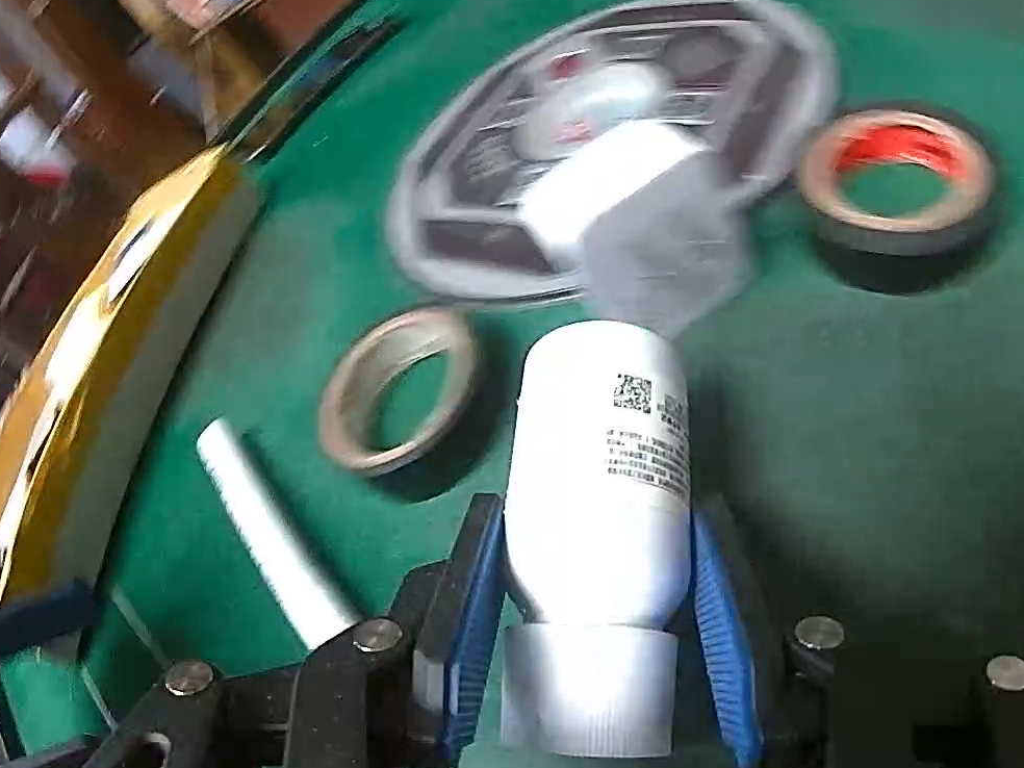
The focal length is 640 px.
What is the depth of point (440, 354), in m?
0.20
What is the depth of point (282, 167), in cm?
36.4
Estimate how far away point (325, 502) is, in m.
0.18
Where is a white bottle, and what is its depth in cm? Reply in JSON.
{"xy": [597, 523], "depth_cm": 10.2}
